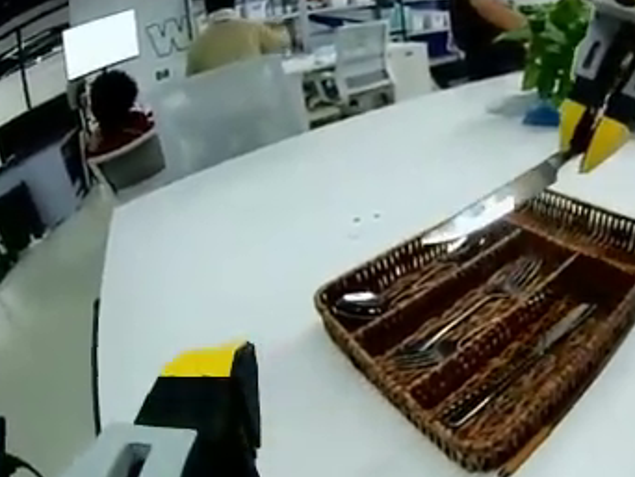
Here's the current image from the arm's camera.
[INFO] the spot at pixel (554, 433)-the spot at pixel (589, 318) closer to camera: The spot at pixel (554, 433)
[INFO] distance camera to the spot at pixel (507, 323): 33.4 centimeters
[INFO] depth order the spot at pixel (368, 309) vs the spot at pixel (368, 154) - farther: The spot at pixel (368, 154)
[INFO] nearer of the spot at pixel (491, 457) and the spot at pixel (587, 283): The spot at pixel (491, 457)
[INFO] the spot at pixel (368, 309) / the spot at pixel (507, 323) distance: 14.9 centimeters
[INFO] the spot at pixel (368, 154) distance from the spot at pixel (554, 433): 72.4 centimeters
